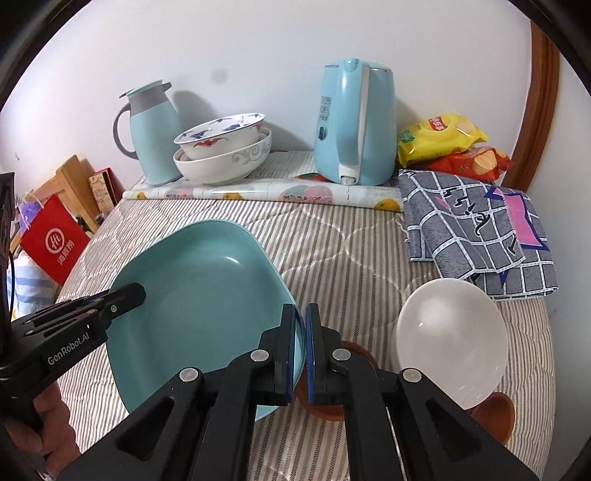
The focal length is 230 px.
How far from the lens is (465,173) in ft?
0.902

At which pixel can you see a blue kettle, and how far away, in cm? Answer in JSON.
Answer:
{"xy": [355, 126], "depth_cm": 23.3}

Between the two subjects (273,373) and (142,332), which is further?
(142,332)

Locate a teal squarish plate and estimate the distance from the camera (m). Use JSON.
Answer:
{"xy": [200, 296], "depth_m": 0.157}

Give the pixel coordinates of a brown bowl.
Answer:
(495, 414)

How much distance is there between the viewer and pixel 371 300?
0.239 metres

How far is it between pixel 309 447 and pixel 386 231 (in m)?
0.278

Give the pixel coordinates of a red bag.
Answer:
(55, 241)

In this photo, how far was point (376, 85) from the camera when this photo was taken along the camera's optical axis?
240 mm

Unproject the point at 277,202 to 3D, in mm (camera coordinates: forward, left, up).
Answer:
(357, 36, 80)

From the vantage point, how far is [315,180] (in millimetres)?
384

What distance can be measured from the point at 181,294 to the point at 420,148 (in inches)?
15.66

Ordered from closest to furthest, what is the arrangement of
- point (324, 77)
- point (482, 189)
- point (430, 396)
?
point (430, 396)
point (482, 189)
point (324, 77)

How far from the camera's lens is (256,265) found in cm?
15.5

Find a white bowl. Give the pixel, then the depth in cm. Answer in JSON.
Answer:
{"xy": [451, 344], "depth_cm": 19.0}

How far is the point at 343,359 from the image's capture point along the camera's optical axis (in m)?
0.074

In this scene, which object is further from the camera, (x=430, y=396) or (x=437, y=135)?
(x=437, y=135)

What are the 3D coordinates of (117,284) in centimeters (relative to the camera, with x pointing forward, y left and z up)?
(13.8, 14.7, -2.6)

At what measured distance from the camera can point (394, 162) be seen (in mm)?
345

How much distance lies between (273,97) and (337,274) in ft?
1.266

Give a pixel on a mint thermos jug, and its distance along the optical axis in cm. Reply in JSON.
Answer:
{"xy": [151, 141], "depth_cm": 36.2}

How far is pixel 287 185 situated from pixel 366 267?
0.563ft

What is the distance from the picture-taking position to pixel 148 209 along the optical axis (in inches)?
15.50
